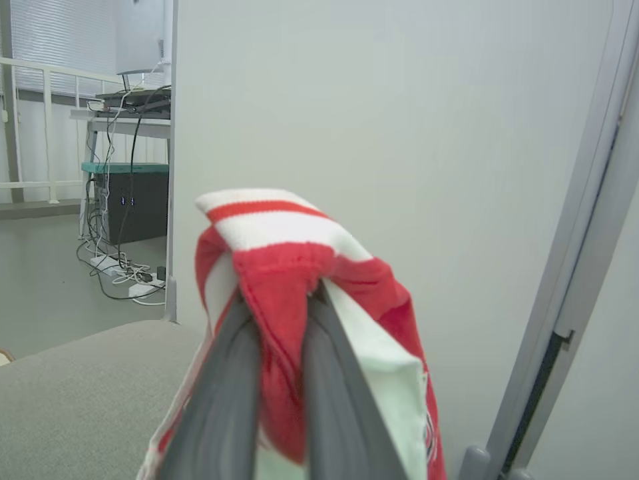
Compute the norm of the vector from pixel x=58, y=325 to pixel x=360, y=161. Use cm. 123.2
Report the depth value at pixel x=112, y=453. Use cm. 31.1
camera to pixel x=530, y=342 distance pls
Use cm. 54.9
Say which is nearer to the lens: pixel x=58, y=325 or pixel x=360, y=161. pixel x=360, y=161
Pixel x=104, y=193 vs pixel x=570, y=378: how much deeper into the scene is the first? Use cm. 123.9
